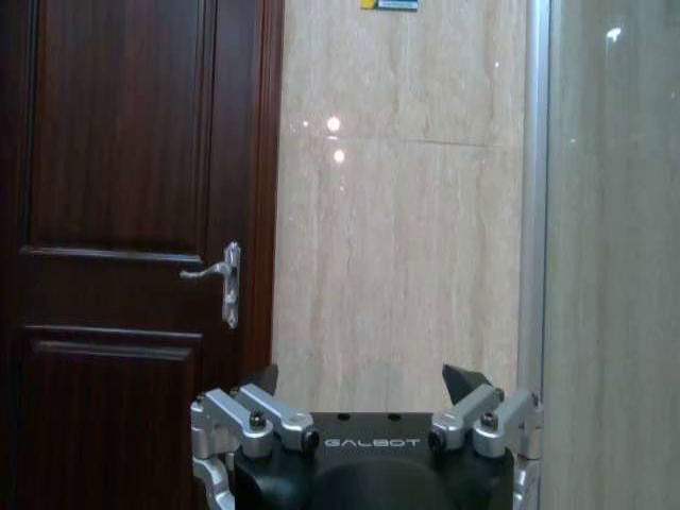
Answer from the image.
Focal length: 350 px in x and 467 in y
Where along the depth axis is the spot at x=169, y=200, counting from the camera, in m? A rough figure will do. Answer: About 0.82 metres from the camera.
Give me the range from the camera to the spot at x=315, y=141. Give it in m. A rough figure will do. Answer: That's 0.71 metres.
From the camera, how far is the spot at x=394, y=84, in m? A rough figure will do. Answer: Its depth is about 0.71 metres.
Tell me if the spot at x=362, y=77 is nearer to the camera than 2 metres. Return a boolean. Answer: true
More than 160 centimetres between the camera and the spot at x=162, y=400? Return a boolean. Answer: false
